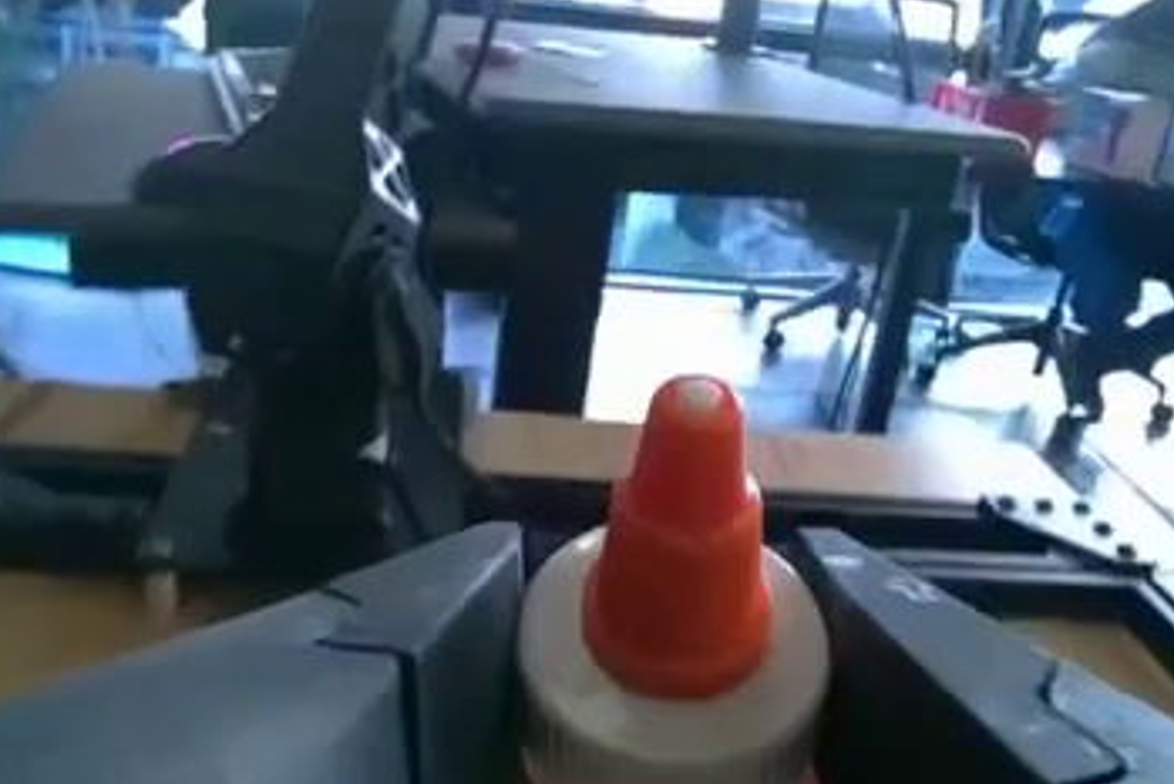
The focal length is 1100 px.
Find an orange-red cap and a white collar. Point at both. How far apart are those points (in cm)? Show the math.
Orange-red cap: at (684, 526), depth ≈ 8.3 cm
White collar: at (671, 711), depth ≈ 8.7 cm
Difference in the image plane ≈ 1.5 cm
Depth difference = 8.7 − 8.3 = 0.4 cm
Total distance = √(difference in the image plane² + depth difference²) = √(1.5² + 0.4²) = 1.6 cm
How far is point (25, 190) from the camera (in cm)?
72.2
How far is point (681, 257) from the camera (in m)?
3.447
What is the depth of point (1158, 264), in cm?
283.8
